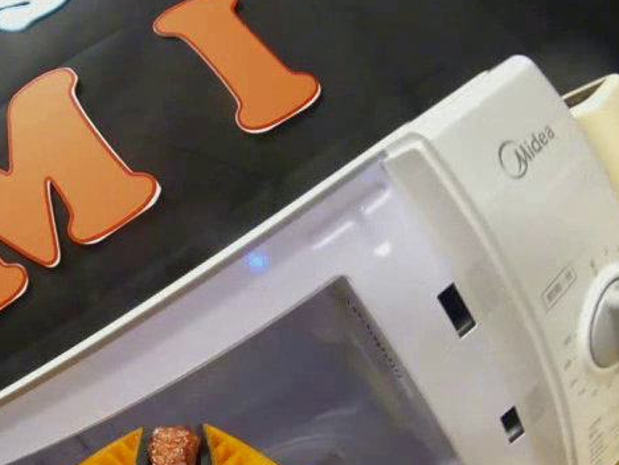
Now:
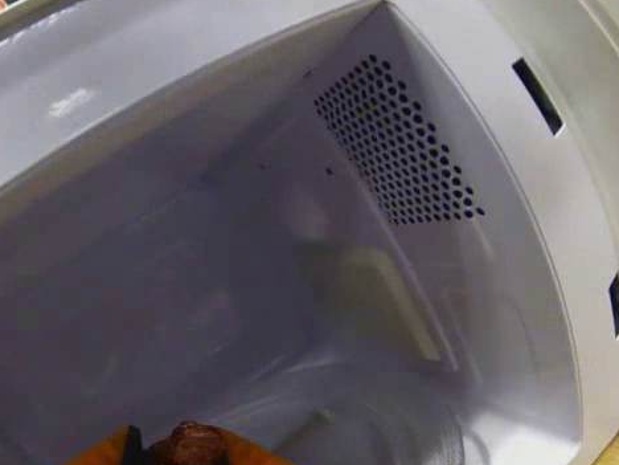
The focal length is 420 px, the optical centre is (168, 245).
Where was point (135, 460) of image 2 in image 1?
moved
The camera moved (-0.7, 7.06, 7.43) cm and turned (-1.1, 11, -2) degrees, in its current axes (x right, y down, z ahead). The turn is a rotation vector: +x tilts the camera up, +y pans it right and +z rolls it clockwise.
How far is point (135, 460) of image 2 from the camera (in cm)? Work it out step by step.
In image 1: it moved, so can't triangulate
Estimated depth ~ 10.9 cm
